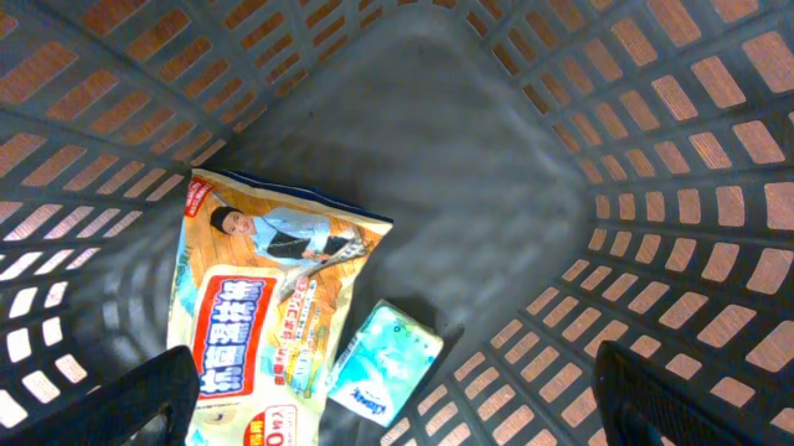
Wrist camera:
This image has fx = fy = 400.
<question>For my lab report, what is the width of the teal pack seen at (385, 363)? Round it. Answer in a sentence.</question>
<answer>The teal pack seen at (385, 363) is approximately 6cm in width.</answer>
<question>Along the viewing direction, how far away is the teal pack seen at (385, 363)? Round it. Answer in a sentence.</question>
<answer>The teal pack seen at (385, 363) appears at a camera distance of 28cm.</answer>
